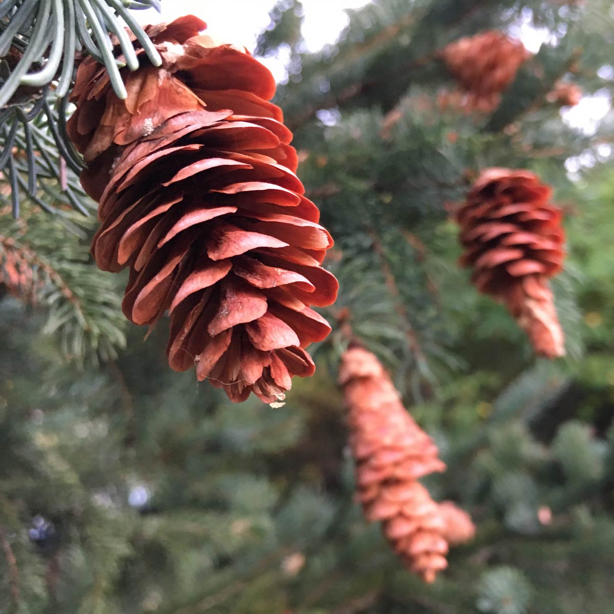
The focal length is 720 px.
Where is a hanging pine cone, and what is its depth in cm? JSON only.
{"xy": [206, 212], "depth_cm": 13.4}
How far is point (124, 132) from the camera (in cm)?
13.6
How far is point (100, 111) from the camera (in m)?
0.138
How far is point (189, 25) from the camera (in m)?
0.142
